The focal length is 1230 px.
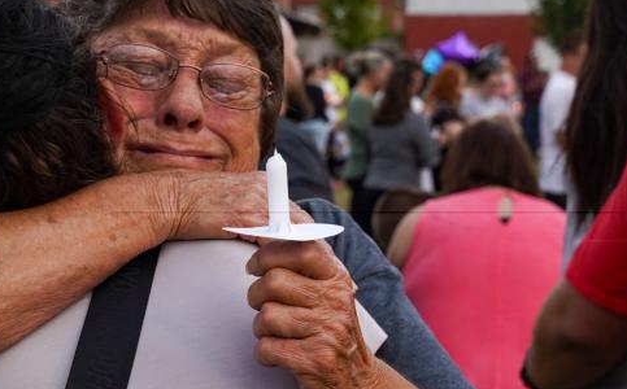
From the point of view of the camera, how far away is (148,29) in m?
1.97

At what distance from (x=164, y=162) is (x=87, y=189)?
0.47 metres

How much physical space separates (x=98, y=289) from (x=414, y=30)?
124ft

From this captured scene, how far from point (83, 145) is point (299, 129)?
233 cm

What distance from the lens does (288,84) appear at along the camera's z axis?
156 inches

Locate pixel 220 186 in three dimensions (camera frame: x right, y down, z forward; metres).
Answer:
(-0.11, -0.01, 1.44)

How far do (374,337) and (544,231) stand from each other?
2.75 metres

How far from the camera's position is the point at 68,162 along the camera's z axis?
4.63 feet

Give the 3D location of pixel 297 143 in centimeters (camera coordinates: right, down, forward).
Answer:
(-5, -15, 358)

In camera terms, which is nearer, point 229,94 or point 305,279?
point 305,279

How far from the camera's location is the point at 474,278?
4.00m

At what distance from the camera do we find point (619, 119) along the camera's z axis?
8.74ft

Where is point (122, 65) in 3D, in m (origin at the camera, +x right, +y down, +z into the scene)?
(-0.30, -0.20, 1.94)

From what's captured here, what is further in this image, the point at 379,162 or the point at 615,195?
the point at 379,162

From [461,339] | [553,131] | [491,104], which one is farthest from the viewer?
[491,104]

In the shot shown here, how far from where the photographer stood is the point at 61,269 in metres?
1.33

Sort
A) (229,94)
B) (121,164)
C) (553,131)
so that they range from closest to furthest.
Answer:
(121,164), (229,94), (553,131)

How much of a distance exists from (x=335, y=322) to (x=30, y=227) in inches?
14.2

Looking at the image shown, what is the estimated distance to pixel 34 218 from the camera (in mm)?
1390

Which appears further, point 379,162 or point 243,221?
point 379,162

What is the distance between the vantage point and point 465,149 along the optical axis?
4.51 metres

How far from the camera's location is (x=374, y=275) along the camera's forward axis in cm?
163

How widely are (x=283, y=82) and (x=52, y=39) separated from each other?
817 mm
